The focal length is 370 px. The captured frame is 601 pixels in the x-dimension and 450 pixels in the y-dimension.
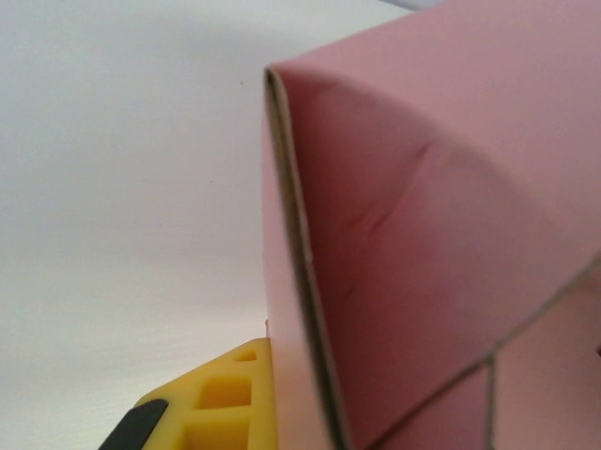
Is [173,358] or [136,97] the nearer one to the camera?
[173,358]

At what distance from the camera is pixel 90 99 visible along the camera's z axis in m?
0.272

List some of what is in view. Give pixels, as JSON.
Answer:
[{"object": "card wall", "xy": [423, 234]}]

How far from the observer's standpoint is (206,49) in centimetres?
32.8

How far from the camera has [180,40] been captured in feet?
1.048

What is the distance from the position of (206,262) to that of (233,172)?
7.9 cm

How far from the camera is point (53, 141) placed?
0.253m

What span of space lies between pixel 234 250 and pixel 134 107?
0.136 m

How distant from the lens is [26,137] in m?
0.247

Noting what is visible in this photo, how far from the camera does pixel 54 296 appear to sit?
226 millimetres

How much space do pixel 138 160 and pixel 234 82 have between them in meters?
0.116

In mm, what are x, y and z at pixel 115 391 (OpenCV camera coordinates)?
(-112, 102, 223)

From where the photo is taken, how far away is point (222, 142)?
0.306 m

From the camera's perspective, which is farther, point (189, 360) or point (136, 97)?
point (136, 97)

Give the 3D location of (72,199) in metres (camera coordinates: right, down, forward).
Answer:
(-0.152, -0.017, 0.247)

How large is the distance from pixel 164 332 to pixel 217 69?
226 mm

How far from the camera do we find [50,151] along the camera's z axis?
250mm
